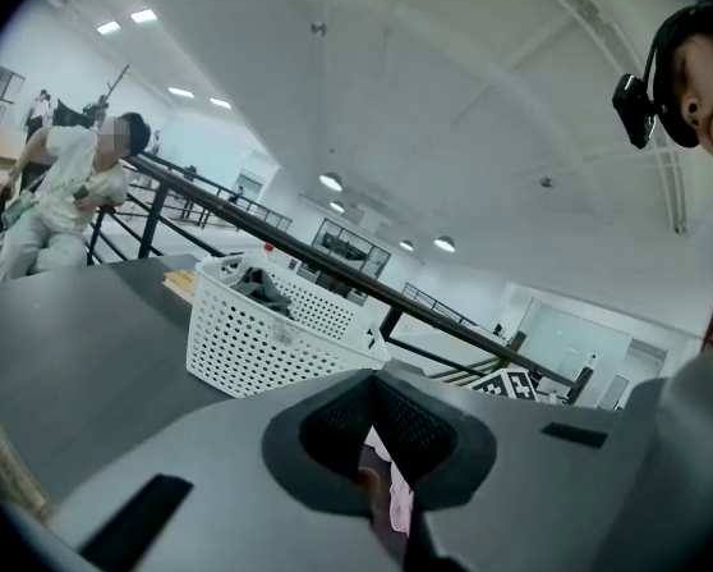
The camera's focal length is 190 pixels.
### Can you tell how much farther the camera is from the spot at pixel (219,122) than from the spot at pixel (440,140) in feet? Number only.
2.9

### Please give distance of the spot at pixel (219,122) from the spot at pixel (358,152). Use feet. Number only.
13.0

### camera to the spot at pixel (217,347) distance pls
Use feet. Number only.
0.9

